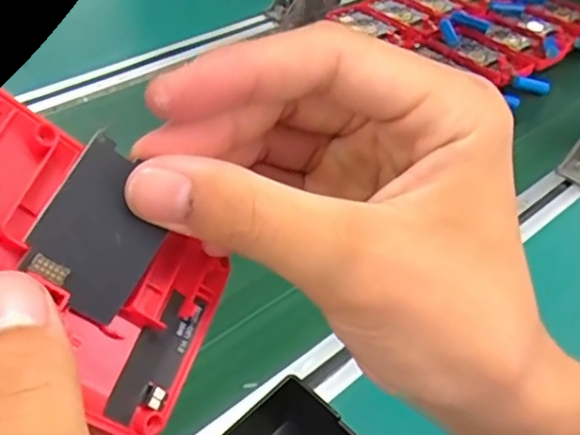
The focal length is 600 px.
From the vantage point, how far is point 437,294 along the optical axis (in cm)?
15.1

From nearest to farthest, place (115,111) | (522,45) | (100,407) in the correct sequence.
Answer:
1. (100,407)
2. (115,111)
3. (522,45)

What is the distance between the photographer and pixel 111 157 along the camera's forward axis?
153 mm

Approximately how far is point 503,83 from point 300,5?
0.967 feet

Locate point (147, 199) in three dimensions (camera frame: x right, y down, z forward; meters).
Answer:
(-0.036, -0.005, 0.150)

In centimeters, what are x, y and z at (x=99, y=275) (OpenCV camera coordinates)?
(-5.0, 1.5, 15.6)

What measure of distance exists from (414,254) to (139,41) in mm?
924

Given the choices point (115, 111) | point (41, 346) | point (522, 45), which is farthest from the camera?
point (522, 45)

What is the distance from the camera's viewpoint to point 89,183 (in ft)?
0.497

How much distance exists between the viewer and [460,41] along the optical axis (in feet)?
2.523

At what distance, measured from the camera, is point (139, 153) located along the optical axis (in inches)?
6.16

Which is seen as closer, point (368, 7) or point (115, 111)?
point (115, 111)

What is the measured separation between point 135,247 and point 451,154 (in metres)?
0.088

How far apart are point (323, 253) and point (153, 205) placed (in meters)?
0.044

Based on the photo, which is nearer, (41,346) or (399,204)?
(41,346)

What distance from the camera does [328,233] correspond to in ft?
0.488

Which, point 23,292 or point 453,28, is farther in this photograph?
point 453,28

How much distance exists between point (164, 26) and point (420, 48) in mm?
423

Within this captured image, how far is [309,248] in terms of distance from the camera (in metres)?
0.148

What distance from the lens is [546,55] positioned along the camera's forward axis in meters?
0.726

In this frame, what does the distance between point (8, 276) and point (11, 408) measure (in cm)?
3.4

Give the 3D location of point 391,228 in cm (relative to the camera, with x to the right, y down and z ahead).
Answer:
(2.6, 0.3, 15.5)

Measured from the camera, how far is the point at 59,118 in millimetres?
662
